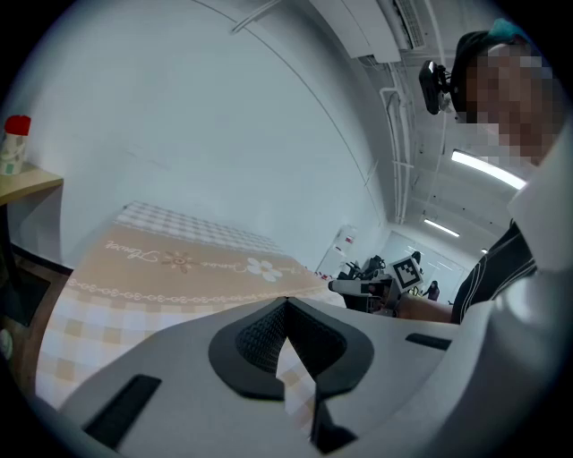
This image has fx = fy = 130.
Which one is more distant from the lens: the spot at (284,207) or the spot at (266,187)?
spot at (284,207)

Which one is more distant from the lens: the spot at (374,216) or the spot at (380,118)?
spot at (374,216)

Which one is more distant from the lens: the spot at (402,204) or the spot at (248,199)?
spot at (402,204)

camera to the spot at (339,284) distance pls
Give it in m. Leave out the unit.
0.27

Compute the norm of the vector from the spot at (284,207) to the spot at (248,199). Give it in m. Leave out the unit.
0.37

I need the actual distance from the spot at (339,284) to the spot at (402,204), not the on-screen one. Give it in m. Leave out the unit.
3.98

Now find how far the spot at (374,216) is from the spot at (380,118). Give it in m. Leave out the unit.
2.13

